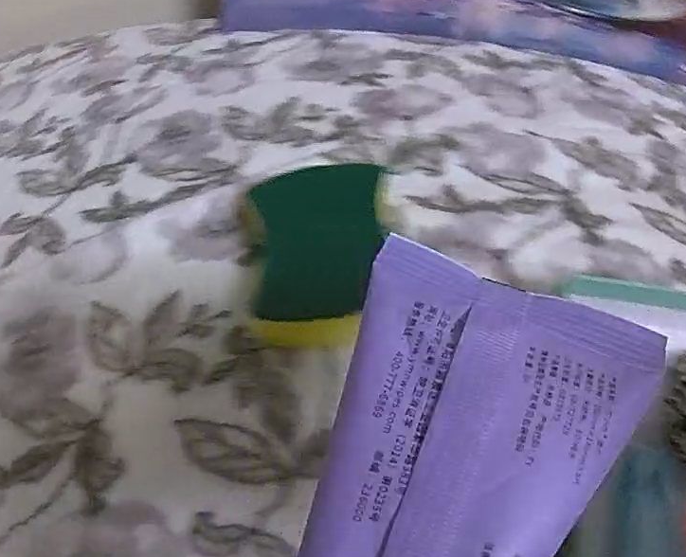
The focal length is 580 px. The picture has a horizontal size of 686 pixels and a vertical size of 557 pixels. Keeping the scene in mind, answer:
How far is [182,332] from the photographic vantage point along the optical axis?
28.7cm

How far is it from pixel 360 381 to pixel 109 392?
20.4cm

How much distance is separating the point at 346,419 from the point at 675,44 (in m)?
0.491

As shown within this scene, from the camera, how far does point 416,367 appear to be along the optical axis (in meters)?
0.102

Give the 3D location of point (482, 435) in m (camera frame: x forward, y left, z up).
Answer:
(0.094, -0.024, -0.026)

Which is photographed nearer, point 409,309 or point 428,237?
point 409,309

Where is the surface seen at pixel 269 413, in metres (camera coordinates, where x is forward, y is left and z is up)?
(0.257, 0.034, -0.060)

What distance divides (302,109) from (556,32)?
229mm

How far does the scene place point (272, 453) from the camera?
0.245m

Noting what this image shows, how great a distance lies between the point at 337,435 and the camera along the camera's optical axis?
10.2 cm

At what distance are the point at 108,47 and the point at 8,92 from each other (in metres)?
0.103

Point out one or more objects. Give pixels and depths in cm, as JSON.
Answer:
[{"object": "green-and-yellow sponge", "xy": [315, 251], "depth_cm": 27.7}, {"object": "purple wipes pack", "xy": [466, 461], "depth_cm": 9.3}]

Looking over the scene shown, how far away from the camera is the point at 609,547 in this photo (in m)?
0.206

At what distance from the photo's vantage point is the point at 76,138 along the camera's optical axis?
40.7 cm

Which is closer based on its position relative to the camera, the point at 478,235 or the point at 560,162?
the point at 478,235

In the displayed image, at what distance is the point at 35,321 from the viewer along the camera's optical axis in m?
0.298

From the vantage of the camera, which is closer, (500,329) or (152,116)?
(500,329)

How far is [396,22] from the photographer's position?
0.469 m
